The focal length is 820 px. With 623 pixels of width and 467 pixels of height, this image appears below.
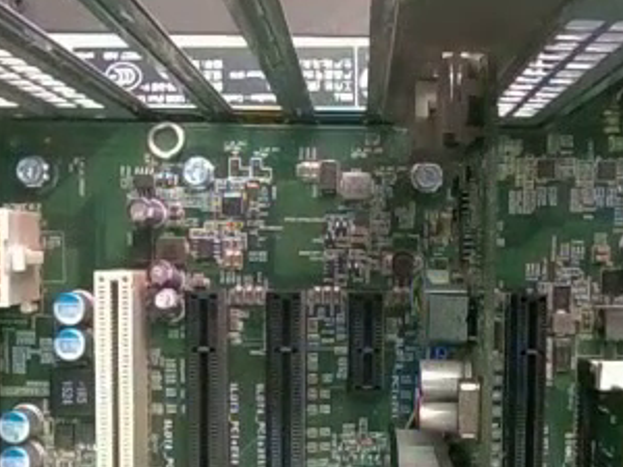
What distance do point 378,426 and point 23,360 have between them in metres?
0.093

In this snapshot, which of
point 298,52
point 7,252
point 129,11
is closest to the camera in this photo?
point 129,11

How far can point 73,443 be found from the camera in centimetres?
21.4

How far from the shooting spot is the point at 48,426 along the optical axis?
0.214 meters

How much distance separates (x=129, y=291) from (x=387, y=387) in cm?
6.9

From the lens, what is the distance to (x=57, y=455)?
21.3 centimetres

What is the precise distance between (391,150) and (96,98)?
72 mm

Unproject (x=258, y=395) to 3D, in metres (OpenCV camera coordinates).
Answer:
(-0.013, 0.042, 0.212)

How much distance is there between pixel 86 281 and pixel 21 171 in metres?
0.032

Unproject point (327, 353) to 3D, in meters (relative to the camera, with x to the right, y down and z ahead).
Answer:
(0.004, 0.031, 0.212)

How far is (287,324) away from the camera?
210mm

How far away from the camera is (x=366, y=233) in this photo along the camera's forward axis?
0.212m

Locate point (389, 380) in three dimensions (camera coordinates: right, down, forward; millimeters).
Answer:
(20, 38, 210)

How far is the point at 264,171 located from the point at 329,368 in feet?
0.175

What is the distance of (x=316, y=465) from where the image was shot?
210mm

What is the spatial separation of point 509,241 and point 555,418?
0.157 ft

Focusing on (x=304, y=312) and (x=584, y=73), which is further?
(x=304, y=312)

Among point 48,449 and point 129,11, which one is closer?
point 129,11

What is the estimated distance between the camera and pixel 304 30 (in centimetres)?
13.4

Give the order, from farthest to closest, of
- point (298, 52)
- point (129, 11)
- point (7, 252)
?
point (7, 252) → point (298, 52) → point (129, 11)

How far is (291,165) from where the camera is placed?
0.701 ft

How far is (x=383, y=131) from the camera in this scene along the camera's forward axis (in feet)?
0.696
